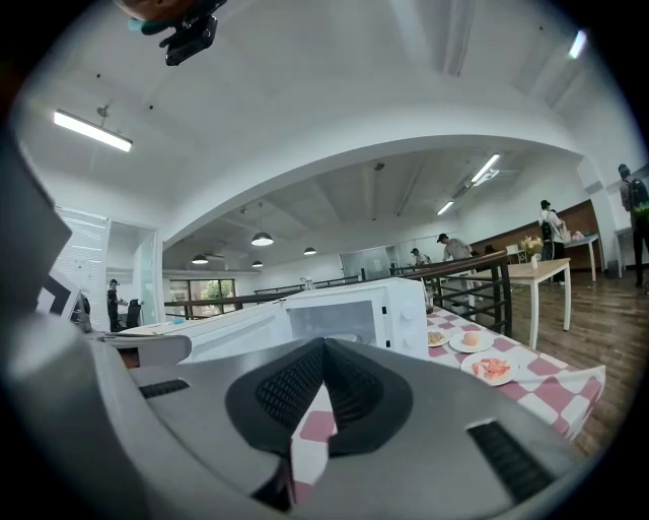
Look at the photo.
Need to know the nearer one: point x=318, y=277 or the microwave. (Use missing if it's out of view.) The microwave
